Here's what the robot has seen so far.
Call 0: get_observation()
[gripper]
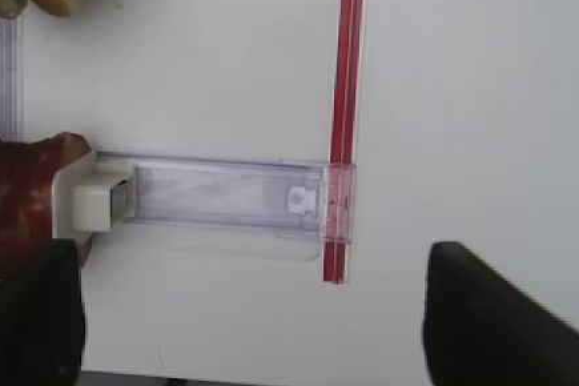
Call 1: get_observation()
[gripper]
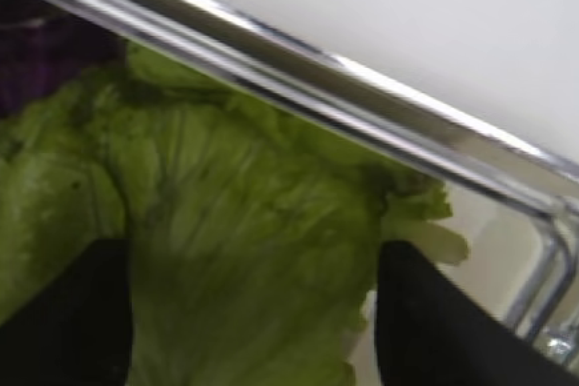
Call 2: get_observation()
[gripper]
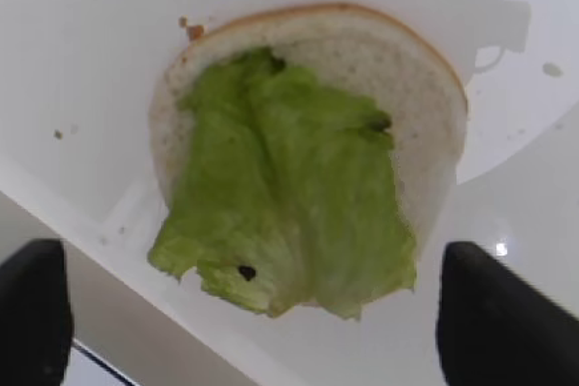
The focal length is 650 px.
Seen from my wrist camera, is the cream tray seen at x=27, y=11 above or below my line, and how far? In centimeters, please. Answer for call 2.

Up by 3.2cm

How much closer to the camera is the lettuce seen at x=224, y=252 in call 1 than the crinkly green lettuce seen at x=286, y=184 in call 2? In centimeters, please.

3.5cm

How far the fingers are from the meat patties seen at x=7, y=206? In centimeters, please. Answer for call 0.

17.7cm

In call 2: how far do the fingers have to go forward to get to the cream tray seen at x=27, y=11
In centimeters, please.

8.7cm

